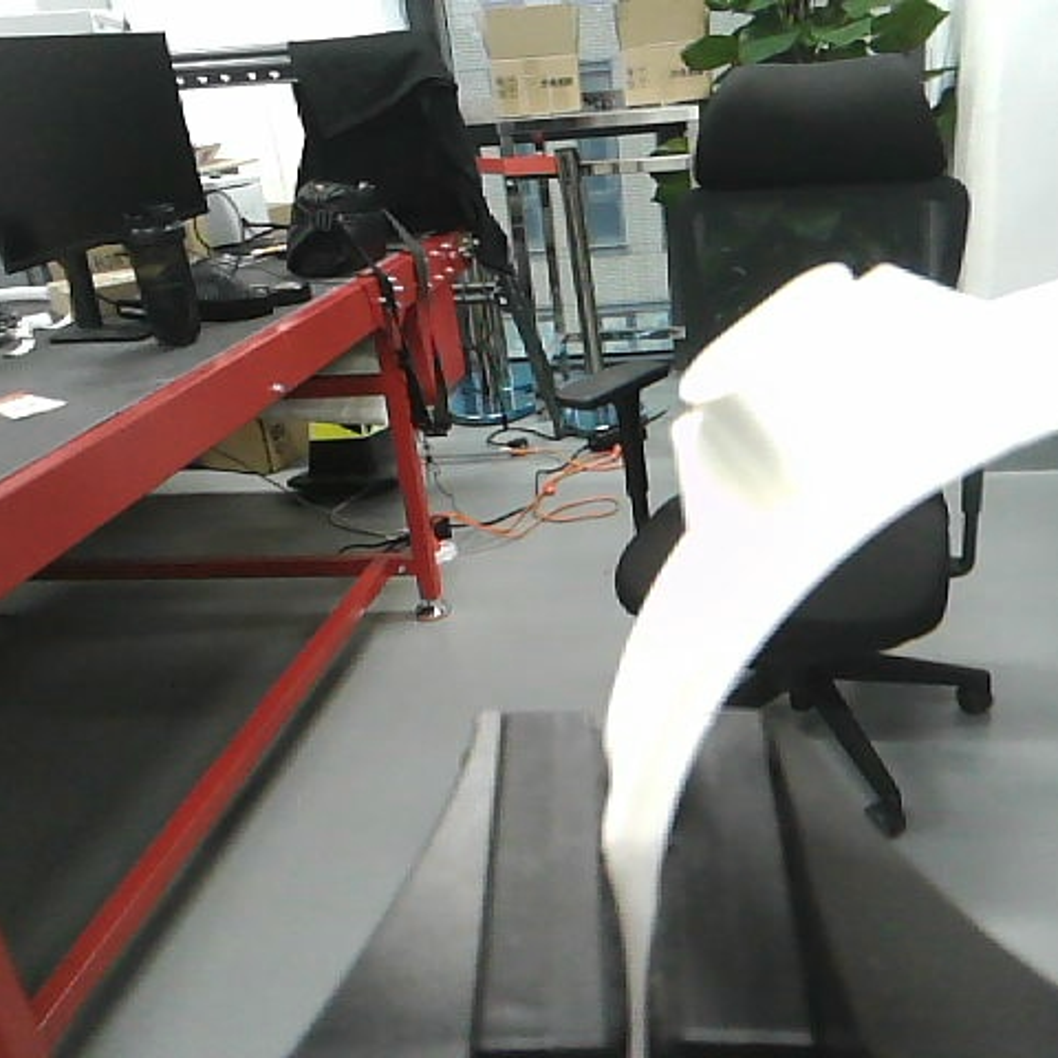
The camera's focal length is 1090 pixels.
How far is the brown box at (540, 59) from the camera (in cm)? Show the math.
Actual size ≈ 26.6 cm
Edge pixels: (491, 62), (577, 58)
Size in the image = √((577 − 491)² + (62 − 58)²) = 86 px
Depth = focal length × actual size / size in the image = 1090 × 26.6 / 86 = 337.1 cm
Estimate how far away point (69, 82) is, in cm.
171.3
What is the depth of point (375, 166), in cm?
242.5
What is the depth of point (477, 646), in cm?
226.5
